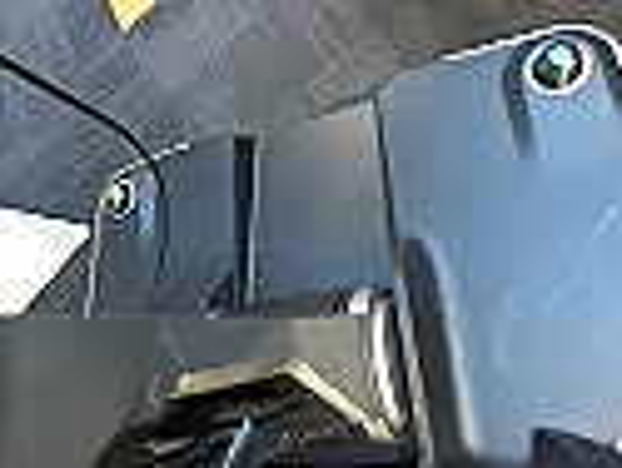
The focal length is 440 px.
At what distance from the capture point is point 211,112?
89.8 centimetres

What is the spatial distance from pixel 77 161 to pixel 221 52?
1.463 feet

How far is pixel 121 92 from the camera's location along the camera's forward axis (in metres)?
1.022

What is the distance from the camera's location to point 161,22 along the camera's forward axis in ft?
3.287

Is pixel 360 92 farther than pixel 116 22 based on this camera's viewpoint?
No

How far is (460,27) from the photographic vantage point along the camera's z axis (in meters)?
0.712

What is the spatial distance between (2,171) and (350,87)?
3.199 feet

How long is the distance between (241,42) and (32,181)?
65.2 centimetres

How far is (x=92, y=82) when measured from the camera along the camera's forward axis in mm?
1071

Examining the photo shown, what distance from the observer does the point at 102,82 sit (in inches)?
41.60

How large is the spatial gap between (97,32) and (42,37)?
0.218 metres

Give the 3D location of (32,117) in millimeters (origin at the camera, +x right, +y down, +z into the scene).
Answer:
(-726, -305, 1149)

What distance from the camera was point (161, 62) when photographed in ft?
3.221

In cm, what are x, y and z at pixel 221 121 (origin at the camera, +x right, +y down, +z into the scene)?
(-18.0, -22.6, 88.2)

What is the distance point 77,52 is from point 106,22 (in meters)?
0.113

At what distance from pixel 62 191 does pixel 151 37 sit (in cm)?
42.3

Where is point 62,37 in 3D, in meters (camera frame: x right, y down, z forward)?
(-0.650, -0.514, 1.151)

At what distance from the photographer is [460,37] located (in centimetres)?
70.9

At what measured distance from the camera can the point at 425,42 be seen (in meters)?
0.733
